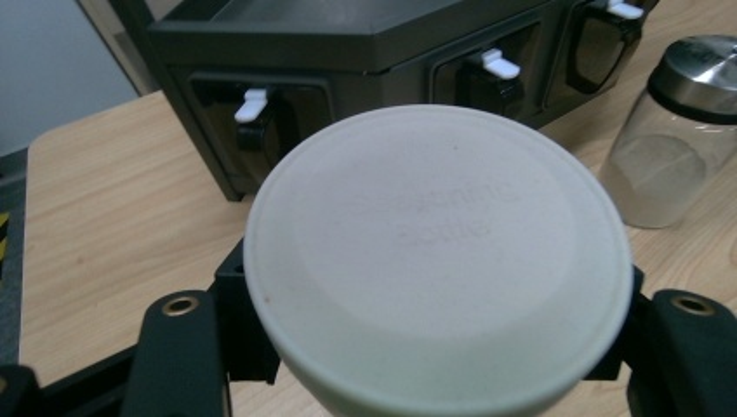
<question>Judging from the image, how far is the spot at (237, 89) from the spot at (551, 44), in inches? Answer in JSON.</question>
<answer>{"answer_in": 8.3}</answer>
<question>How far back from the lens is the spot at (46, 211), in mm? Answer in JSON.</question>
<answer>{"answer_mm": 332}</answer>
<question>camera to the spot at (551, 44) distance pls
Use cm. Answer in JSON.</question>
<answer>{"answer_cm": 25.7}</answer>
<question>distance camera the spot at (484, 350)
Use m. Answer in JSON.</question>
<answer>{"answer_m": 0.060}</answer>
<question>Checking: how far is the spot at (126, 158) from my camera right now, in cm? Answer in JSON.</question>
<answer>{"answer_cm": 36.9}</answer>
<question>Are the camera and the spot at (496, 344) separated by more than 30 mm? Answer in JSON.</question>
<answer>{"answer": true}</answer>
